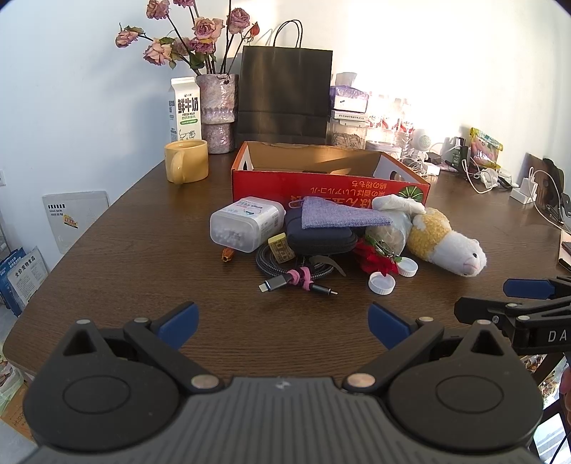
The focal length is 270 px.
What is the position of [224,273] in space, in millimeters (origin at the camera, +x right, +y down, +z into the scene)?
(-66, 39, 292)

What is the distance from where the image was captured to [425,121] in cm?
80.7

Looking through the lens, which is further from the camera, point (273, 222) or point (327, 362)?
point (273, 222)

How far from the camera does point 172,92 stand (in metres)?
0.592

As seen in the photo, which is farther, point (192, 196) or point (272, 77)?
point (272, 77)

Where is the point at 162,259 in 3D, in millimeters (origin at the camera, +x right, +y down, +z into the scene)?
(-150, 26, 307)

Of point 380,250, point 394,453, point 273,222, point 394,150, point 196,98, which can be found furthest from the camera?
point 394,150

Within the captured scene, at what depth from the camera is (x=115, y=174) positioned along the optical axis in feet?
2.804

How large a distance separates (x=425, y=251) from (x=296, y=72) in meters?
0.596

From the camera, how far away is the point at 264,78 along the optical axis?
647 mm

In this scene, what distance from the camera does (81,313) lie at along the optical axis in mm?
214

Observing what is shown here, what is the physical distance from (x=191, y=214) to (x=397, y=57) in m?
0.830

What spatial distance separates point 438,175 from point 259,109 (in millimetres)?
595

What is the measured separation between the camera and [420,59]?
2.251ft

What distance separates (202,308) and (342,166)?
0.488m

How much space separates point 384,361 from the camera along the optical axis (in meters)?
0.067

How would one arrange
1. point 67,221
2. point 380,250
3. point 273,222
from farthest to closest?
point 67,221 → point 273,222 → point 380,250

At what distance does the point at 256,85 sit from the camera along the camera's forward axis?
25.78 inches

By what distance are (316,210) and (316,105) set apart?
0.487 m

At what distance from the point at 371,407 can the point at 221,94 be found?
76.6 cm

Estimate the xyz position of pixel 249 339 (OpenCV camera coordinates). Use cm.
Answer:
(-2.9, 8.7, 21.9)

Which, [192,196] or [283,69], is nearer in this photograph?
[192,196]

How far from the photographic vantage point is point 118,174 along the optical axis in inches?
33.66
